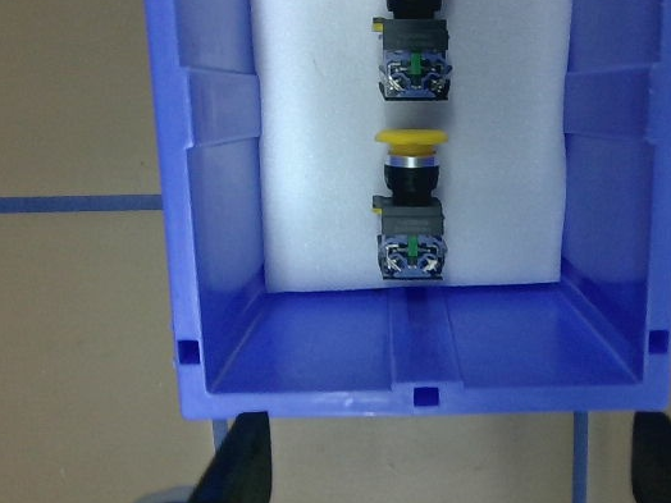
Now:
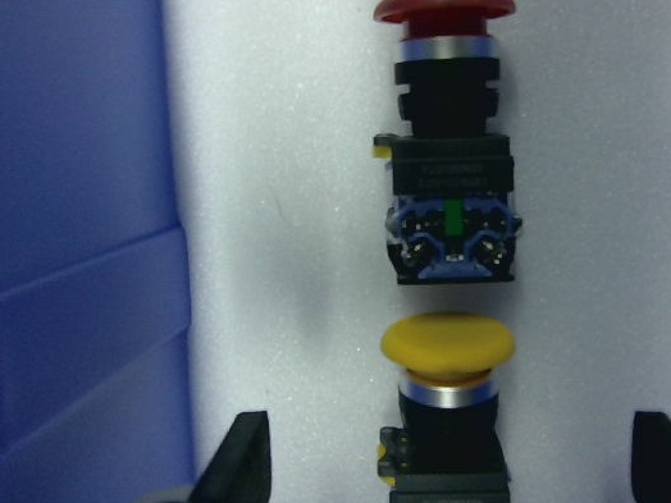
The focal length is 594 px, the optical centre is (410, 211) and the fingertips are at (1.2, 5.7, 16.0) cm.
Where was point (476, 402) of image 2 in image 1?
[426, 166]
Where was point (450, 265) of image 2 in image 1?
[413, 91]
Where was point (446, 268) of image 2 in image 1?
[411, 92]
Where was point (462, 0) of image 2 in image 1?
out of view
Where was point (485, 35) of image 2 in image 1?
out of view
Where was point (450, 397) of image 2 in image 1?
[412, 162]
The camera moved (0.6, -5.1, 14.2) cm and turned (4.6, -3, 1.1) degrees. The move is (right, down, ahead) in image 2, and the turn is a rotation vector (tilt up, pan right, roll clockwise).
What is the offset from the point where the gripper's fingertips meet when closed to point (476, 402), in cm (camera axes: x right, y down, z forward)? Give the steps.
Same point in image 1: (426, 166)
Lens distortion: small
With the camera's turn undone = (426, 166) rotated by (-4.6, 3, -1.1) degrees = (457, 213)
Disparity in y = 213 - 402 = -189 px
Pixels from centre = 213 - 211 = 2 px
Depth = (focal length × move down - pixels from centre × move ahead) / disparity = (594 × (-5.1) - 2 × 14.2) / (-189) = (-3029.4 - 28.4) / (-189) = -3057.8 / (-189) = 16.2 cm
Right of the camera = (x - centre x) × depth / focal length = (476 - 410) × 16.2 / 594 = 1.8 cm
Down from the camera = (y - centre y) × depth / focal length = (402 - 211) × 16.2 / 594 = 5.2 cm
Offset = (right, down, depth) - fingertips = (1.8, 5.2, 16.2) - (1.2, 5.7, 16.0) = (0.6, -0.5, 0.2) cm
Between the fingers? yes
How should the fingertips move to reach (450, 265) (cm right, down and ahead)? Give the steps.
Same point in image 1: (413, 91)
Lens distortion: small
With the camera's turn undone = (413, 91) rotated by (-4.6, 3, -1.1) degrees = (442, 139)
Disparity in y = 139 - 265 = -126 px
Pixels from centre = 139 - 211 = -72 px
Depth = (focal length × move down - pixels from centre × move ahead) / disparity = (594 × (-5.1) - (-72) × 14.2) / (-126) = (-3029.4 - (-1022.4)) / (-126) = -2007 / (-126) = 15.9 cm
Right of the camera = (x - centre x) × depth / focal length = (450 - 410) × 15.9 / 594 = 1.1 cm
Down from the camera = (y - centre y) × depth / focal length = (265 - 211) × 15.9 / 594 = 1.4 cm
Offset = (right, down, depth) - fingertips = (1.1, 1.4, 15.9) - (1.2, 5.7, 16.0) = (-0.1, -4.3, -0.1) cm
Between the fingers? no
